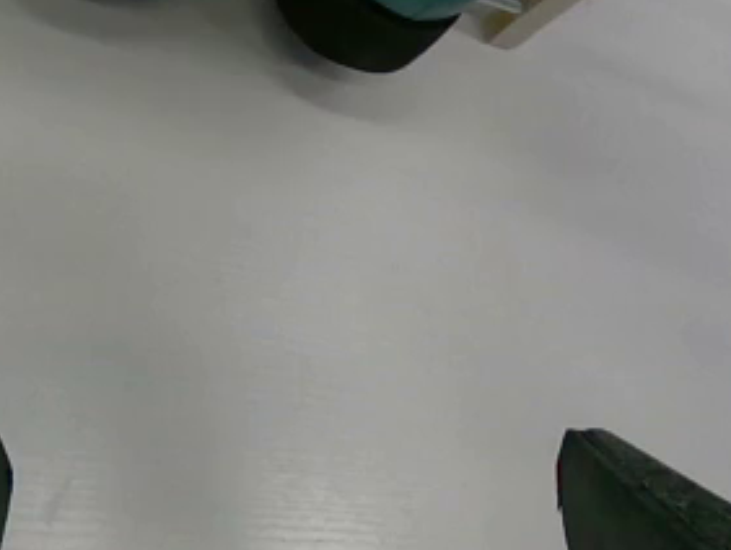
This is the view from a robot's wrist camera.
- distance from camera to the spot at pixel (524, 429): 43.9 cm
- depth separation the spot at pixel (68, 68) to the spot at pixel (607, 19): 17.9 cm
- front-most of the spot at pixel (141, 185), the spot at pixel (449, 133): the spot at pixel (141, 185)
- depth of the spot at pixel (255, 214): 39.6 cm
